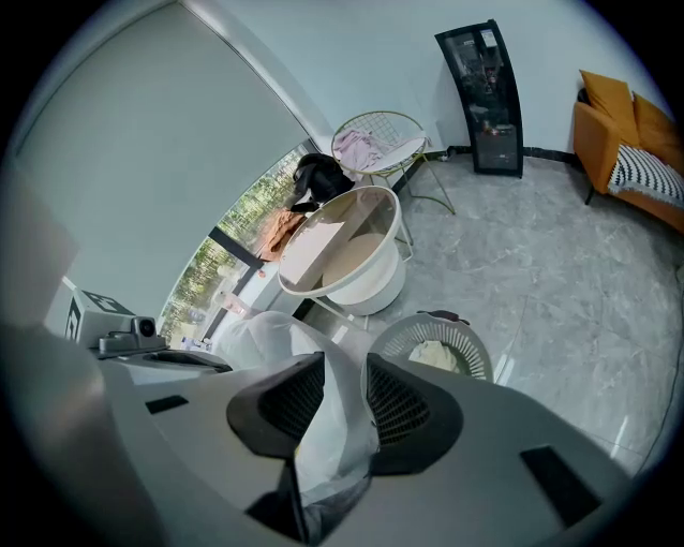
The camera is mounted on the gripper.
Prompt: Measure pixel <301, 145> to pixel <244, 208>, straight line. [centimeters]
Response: I'd say 68.6cm.

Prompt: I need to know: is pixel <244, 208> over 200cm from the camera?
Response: nope

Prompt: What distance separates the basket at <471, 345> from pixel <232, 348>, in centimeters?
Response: Best guess: 99.9cm.

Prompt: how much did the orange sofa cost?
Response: Can't tell the sofa's price from a photo.

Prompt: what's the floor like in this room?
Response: grey marble-look tiles

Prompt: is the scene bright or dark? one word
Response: Bright

